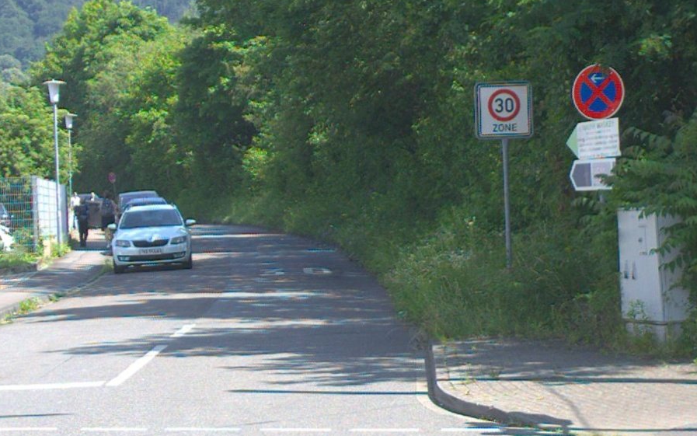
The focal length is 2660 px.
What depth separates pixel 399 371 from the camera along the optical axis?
85.2 feet

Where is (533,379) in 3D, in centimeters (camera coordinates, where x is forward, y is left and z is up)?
(2315, -161, -139)

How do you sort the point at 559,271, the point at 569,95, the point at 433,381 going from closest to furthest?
the point at 433,381
the point at 559,271
the point at 569,95

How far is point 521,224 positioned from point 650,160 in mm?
10359

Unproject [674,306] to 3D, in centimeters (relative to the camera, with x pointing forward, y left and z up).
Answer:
(2510, -306, -82)

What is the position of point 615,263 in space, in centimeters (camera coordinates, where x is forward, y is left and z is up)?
(2939, -295, -51)

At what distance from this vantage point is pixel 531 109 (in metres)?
31.4

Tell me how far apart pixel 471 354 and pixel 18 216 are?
46.1 m

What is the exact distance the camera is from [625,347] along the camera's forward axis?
2595cm

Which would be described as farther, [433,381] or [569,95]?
[569,95]

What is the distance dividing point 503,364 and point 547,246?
23.6 ft

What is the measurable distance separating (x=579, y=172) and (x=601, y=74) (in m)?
3.64

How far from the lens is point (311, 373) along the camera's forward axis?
25.8m

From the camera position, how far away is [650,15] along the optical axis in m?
28.3

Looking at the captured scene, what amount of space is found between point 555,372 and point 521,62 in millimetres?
13704

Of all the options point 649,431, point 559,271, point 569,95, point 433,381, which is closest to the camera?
point 649,431

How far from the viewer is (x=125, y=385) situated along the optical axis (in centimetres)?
2498

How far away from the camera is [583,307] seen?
2835 centimetres

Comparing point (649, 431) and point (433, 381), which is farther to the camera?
point (433, 381)

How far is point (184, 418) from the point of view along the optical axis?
21551 millimetres

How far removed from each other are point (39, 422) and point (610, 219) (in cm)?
734

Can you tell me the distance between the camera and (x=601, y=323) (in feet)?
89.4
